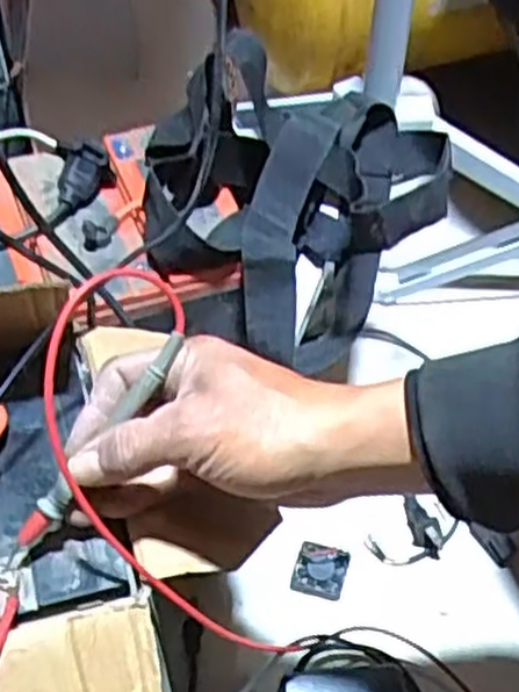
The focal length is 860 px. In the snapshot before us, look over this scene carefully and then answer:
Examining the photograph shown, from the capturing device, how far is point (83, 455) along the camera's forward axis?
39.9 centimetres

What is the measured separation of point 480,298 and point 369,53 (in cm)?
25.1

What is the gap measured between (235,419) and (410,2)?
0.599 meters

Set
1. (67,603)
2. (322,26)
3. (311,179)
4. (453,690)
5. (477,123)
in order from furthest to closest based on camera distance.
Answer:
(477,123)
(322,26)
(311,179)
(453,690)
(67,603)

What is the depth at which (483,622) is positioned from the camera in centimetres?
61.1

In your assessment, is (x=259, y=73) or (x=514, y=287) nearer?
(x=259, y=73)

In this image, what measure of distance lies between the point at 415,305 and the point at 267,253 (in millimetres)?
271

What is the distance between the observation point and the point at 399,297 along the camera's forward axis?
2.722ft

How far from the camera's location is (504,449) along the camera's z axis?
343 millimetres

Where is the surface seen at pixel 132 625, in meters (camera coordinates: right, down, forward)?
(-0.060, 0.132, 0.393)

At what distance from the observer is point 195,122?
67.0 cm

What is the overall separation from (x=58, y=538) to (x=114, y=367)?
0.302 feet

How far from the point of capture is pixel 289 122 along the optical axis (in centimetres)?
64.3

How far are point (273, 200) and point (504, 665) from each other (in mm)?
373

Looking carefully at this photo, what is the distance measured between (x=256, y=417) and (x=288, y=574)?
29.5 centimetres

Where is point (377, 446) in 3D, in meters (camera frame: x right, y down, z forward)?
(0.051, 0.044, 0.367)

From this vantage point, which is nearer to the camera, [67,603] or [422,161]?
[67,603]

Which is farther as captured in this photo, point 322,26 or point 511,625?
point 322,26

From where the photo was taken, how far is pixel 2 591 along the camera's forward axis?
0.413 meters

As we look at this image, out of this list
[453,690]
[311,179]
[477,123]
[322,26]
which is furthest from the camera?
[477,123]

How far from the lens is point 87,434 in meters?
0.410

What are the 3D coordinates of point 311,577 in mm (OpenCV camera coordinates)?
(39, 173, 625)

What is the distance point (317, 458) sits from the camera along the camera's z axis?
37.1 centimetres
